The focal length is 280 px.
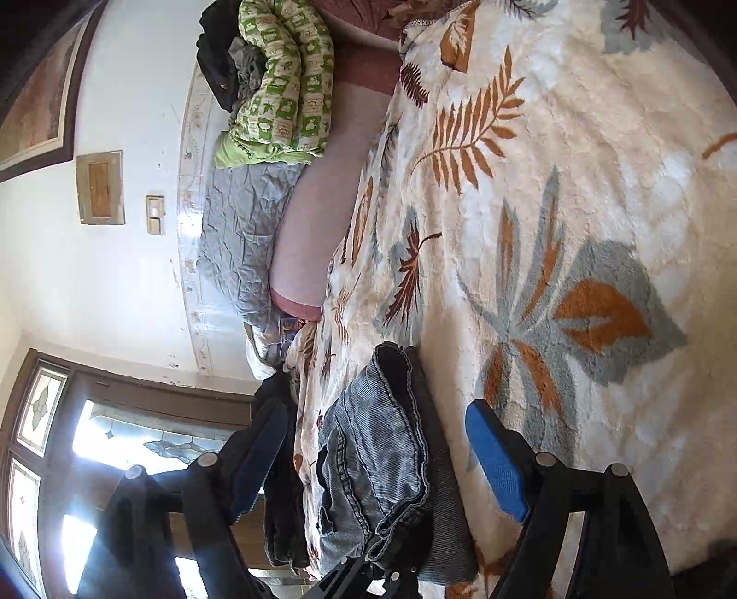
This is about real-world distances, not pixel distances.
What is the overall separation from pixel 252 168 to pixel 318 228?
0.227m

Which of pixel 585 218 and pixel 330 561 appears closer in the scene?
pixel 585 218

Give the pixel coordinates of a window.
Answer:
(60, 461)

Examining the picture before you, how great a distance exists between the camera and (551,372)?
11.3cm

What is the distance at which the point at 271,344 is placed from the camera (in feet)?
3.109

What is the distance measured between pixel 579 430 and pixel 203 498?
0.139m

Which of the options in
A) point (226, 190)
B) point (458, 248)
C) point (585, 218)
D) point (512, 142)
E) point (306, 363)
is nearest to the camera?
point (585, 218)

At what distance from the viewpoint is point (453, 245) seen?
209 mm

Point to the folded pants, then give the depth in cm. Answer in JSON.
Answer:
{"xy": [383, 461], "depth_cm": 20.4}

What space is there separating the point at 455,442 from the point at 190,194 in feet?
3.496

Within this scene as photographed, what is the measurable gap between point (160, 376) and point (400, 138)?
69.36 inches

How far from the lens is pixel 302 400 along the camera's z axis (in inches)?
31.34

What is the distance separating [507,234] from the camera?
0.503ft

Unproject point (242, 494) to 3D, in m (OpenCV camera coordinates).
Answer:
(-0.038, 0.049, 0.065)

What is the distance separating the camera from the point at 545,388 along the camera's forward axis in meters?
0.115

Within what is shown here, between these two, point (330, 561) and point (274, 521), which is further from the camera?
point (274, 521)

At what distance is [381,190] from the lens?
1.266ft

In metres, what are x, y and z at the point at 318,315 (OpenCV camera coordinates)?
(-0.168, -0.030, 0.867)

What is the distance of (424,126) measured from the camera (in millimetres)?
275
